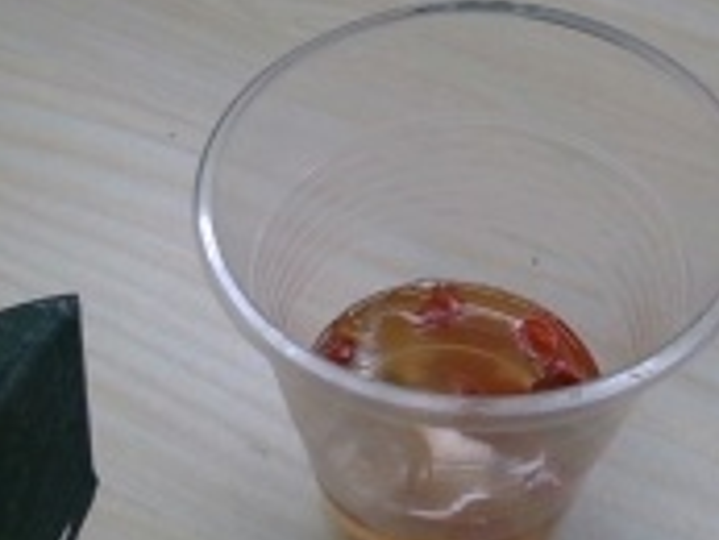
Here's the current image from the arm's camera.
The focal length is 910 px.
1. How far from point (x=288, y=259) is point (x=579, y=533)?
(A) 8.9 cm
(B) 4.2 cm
(A) 8.9 cm
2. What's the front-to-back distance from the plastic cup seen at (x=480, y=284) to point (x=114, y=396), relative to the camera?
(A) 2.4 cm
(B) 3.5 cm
(B) 3.5 cm
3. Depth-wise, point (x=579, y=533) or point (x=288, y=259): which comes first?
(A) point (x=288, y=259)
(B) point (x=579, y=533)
(A) point (x=288, y=259)
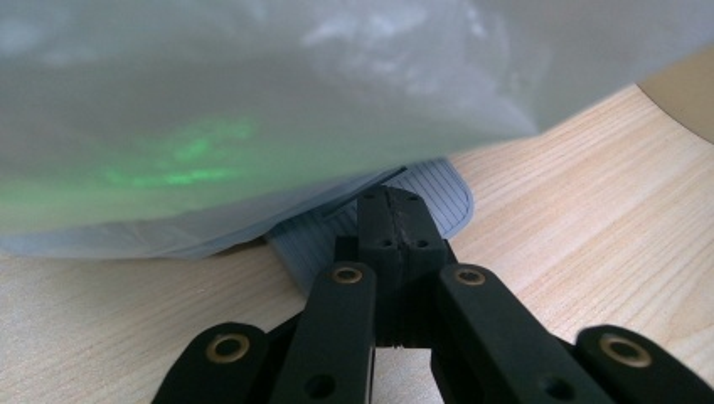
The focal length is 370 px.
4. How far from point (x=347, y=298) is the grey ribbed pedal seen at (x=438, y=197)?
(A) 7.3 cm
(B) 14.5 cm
(A) 7.3 cm
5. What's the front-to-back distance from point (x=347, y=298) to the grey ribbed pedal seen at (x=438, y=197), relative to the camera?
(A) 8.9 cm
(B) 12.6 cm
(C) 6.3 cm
(C) 6.3 cm
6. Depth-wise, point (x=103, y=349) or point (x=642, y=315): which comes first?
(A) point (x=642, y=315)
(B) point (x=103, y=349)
(B) point (x=103, y=349)
